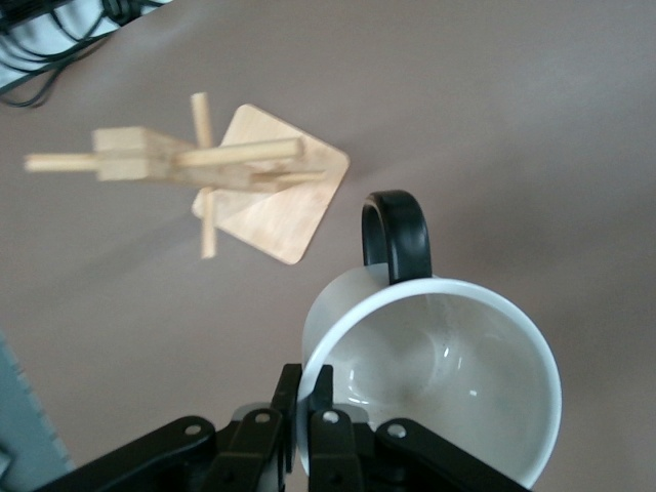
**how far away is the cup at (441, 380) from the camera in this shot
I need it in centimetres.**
roughly 20.9 centimetres

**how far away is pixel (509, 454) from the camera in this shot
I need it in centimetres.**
roughly 16.0 centimetres

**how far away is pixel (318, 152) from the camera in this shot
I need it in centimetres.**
roughly 51.2 centimetres

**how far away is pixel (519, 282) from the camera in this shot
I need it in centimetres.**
roughly 52.3 centimetres

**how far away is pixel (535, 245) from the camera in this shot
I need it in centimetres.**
roughly 51.6 centimetres

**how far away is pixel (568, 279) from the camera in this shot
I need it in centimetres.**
roughly 51.9 centimetres

